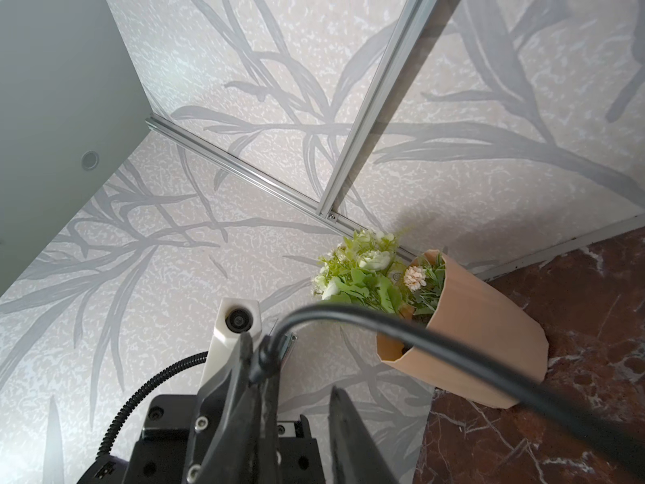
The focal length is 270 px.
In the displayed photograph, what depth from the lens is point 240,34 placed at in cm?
44.7

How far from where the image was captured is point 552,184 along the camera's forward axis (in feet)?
1.483

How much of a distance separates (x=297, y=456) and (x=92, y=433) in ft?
1.983

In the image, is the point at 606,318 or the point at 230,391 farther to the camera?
the point at 606,318

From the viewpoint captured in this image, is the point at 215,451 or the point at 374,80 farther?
the point at 374,80

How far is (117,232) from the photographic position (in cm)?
62.1

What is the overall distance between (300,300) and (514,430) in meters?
0.439

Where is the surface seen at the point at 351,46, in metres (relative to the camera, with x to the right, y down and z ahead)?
(0.039, -0.263, 0.401)

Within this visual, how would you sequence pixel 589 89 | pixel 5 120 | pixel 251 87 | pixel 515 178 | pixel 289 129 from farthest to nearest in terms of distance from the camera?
1. pixel 5 120
2. pixel 289 129
3. pixel 251 87
4. pixel 515 178
5. pixel 589 89

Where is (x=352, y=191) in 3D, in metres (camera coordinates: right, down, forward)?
(0.065, -0.110, 0.652)

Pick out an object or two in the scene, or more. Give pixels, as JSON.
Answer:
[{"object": "thin black cable", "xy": [437, 343]}]

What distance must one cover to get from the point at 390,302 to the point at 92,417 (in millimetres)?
628

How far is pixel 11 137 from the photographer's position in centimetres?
104.2

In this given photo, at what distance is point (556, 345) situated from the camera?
427mm

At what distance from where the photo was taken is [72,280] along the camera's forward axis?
1.842 feet

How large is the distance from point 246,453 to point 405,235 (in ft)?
2.203

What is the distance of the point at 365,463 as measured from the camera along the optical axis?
6.4cm

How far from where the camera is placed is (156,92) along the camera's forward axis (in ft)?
2.113
